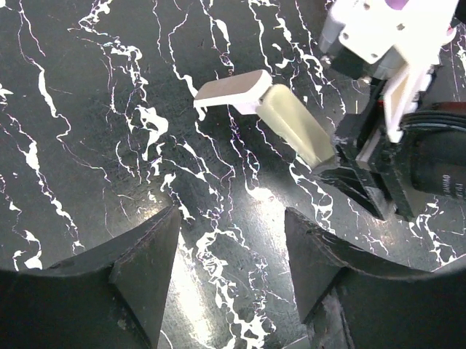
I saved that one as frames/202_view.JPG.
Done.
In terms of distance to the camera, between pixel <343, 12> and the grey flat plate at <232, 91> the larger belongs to the grey flat plate at <232, 91>.
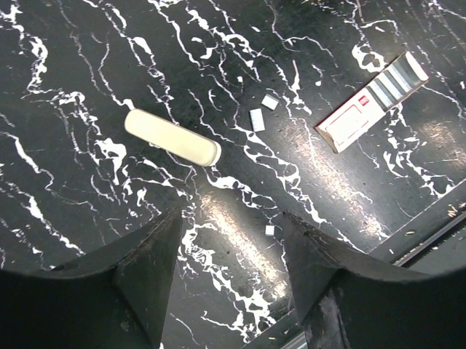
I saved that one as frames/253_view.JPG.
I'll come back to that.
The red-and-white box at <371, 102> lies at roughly 32 cm from the camera.
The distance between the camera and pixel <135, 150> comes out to 34 cm.
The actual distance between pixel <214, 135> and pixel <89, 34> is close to 19 cm.
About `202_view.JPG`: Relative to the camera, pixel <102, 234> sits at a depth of 29 cm.
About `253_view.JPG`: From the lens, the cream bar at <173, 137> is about 29 cm away.
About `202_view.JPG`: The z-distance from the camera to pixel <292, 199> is 33 cm.
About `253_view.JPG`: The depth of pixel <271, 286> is 35 cm.
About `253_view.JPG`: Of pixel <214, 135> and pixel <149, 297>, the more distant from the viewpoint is pixel <214, 135>.
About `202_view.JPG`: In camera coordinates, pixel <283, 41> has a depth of 33 cm.
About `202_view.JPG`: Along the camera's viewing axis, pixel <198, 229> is 31 cm out.
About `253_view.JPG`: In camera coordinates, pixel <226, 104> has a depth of 33 cm.
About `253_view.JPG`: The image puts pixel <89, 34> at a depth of 33 cm.
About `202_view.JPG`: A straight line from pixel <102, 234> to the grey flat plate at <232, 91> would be 20 cm long.
